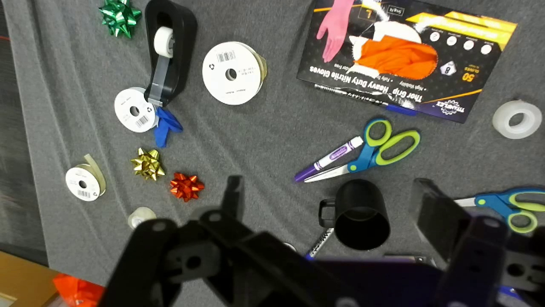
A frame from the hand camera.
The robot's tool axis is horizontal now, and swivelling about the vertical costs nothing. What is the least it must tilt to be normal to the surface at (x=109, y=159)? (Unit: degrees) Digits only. 90
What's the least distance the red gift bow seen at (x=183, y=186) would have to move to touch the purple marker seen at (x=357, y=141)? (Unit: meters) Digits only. 0.201
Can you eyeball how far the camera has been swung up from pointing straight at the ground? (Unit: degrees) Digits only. 27
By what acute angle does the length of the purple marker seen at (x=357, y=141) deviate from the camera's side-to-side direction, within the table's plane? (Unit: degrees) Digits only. 40
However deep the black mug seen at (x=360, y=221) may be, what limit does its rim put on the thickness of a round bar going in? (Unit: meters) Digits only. 0.079
